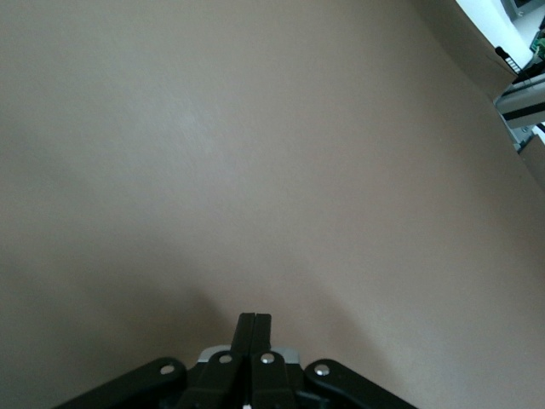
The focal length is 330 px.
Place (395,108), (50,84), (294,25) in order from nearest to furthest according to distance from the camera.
(50,84) → (294,25) → (395,108)

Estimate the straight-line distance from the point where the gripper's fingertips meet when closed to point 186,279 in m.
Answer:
0.118

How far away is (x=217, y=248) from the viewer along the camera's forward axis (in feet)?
0.877

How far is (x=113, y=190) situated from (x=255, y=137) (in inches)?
4.66

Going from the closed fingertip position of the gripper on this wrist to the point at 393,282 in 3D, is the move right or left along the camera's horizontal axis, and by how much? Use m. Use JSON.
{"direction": "right", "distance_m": 0.118}

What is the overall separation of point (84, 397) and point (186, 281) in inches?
6.69

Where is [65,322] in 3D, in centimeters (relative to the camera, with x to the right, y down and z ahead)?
(-16.1, 8.8, 25.2)

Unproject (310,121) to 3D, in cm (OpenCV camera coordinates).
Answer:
(3.0, -7.5, 28.6)

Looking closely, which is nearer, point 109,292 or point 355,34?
point 109,292

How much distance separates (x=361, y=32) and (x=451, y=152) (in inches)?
5.64

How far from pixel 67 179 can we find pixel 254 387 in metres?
0.223

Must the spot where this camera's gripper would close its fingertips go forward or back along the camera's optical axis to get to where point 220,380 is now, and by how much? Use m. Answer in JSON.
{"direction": "back", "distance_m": 0.061}

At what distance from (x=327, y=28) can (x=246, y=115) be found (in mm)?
110

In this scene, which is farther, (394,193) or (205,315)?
(394,193)

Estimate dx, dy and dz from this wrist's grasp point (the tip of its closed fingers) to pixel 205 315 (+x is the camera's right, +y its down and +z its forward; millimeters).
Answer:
(-47, 26, 107)

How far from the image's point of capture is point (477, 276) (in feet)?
1.040

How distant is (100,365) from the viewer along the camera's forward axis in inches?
10.19

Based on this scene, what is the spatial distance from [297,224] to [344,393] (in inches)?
7.35

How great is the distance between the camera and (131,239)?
254mm

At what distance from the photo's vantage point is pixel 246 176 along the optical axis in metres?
0.271

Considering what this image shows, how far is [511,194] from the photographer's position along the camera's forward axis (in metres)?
0.336

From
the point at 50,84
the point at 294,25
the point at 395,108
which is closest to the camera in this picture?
the point at 50,84

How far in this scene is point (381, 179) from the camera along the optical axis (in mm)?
299

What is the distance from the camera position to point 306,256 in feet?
0.923

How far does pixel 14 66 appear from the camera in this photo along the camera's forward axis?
0.771 ft

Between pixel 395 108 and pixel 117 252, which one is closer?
pixel 117 252

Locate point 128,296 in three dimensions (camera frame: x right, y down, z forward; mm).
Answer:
(-116, 69, 258)
